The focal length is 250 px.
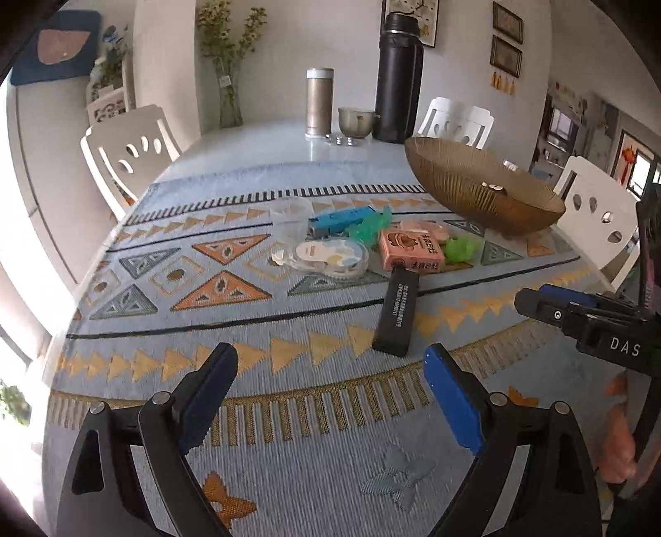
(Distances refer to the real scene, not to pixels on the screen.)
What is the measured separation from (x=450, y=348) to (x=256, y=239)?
0.661 feet

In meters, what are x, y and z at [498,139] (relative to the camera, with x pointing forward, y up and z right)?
(1.068, 0.789, 0.991)

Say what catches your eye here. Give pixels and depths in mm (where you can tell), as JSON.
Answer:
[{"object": "black lighter", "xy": [397, 310], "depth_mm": 171}, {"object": "amber bowl", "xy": [475, 182]}, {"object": "green toy", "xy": [463, 248], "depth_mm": 226}, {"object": "pink box", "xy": [411, 250], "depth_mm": 213}, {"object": "patterned mat", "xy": [289, 475], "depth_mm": 101}, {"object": "clear tape dispenser", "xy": [331, 256]}]

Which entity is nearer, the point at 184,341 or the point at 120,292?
the point at 184,341

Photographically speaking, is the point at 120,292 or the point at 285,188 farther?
the point at 285,188

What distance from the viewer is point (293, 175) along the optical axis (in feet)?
1.234

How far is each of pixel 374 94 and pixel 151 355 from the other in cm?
112.2

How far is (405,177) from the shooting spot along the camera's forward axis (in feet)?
1.304

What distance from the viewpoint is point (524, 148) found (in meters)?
1.108

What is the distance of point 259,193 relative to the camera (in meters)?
0.324

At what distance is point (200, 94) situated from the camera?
2.012 feet

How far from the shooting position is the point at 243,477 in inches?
3.81

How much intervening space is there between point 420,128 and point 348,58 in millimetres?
428

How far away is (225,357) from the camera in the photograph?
3.75 inches

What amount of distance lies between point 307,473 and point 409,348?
0.104m

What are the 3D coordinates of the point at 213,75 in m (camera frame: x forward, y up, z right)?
(0.629, 0.716, -0.407)

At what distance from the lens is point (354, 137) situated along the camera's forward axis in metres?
0.604

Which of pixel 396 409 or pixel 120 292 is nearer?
pixel 396 409
